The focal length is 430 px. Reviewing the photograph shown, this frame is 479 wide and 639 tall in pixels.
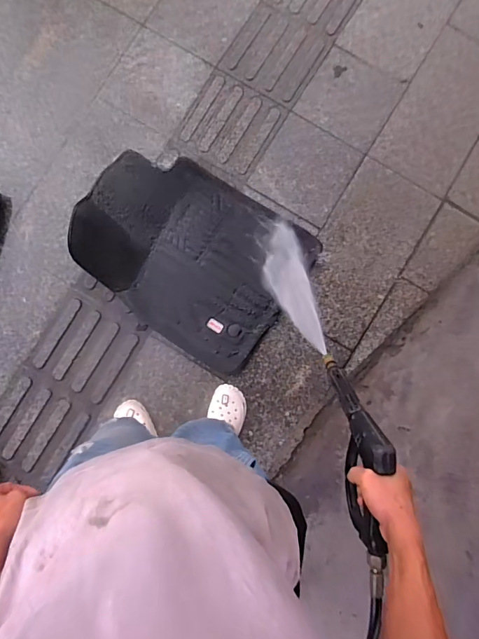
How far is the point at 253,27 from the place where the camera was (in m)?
1.505

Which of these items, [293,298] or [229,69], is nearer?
[293,298]

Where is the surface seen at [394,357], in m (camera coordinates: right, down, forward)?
(0.509, 0.125, 1.413)

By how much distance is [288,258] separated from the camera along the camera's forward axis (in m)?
1.231

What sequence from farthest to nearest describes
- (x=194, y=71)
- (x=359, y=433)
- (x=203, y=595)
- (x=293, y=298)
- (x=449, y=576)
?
(x=194, y=71) > (x=449, y=576) > (x=293, y=298) > (x=359, y=433) > (x=203, y=595)

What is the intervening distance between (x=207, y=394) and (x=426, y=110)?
3.975ft

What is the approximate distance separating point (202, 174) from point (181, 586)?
1.328m

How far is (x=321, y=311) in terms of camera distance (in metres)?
1.431

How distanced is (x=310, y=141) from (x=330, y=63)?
29.6 centimetres

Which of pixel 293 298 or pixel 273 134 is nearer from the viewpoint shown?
pixel 293 298

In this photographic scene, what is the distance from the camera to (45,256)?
146.7 centimetres

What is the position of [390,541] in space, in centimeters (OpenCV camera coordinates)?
(19.8, 29.1, 56.6)

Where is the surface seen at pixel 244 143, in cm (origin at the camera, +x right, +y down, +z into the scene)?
(1.6, -60.0, 147.4)

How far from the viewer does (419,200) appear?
145.1cm

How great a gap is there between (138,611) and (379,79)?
169.3cm

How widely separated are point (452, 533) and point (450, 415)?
14.15 inches

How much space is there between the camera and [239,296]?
1.430 meters

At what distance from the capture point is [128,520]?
0.431 meters

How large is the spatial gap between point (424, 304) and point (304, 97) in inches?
31.98

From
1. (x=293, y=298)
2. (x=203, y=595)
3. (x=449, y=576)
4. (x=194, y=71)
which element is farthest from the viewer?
(x=194, y=71)

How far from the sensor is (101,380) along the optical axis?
1433mm

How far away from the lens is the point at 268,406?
141.4 centimetres

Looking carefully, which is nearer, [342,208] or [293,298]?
[293,298]
